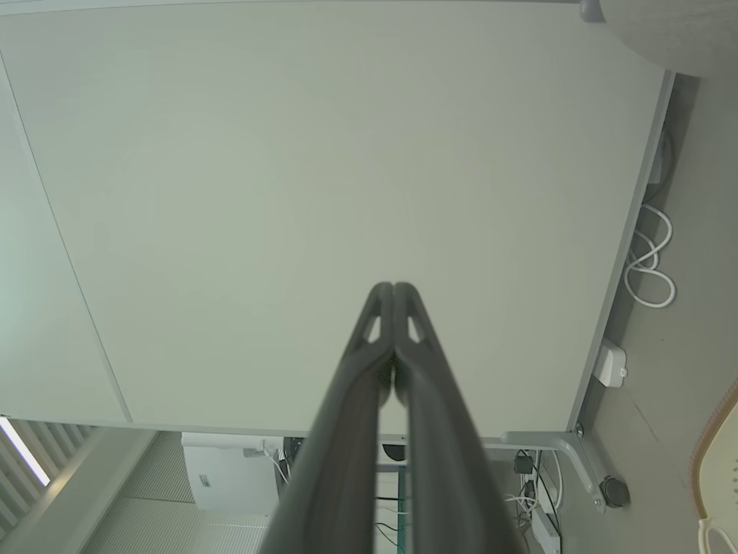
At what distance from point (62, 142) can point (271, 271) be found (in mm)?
446

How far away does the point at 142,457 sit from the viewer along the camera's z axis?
9.412 feet

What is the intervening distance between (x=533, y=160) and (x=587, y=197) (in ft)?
0.434

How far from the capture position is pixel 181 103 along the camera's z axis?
67.3 centimetres

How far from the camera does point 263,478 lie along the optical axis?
3.850 feet

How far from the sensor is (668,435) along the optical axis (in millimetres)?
678

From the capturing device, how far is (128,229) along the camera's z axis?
31.23 inches

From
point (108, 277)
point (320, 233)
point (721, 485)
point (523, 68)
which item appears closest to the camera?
point (721, 485)

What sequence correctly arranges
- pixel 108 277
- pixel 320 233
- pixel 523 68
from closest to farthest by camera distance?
pixel 523 68 → pixel 320 233 → pixel 108 277

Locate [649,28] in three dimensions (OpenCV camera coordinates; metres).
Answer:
(0.222, -0.198, 0.272)

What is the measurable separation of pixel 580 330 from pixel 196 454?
111.8cm

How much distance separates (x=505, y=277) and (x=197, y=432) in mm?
951

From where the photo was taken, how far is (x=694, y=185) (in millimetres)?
614

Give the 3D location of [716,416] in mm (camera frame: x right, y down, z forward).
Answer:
(393, 159, 387)

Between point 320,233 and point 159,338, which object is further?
point 159,338

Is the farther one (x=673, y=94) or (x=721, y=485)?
(x=673, y=94)

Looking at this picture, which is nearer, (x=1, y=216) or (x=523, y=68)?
(x=523, y=68)

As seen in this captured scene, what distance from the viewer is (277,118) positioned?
2.209 ft

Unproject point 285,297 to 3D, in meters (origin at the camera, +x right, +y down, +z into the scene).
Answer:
(-0.183, 0.044, 0.842)

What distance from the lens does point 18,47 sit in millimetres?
642

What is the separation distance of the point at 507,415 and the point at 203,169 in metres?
0.903

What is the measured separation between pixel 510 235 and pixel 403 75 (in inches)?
13.99

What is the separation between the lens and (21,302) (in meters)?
0.894
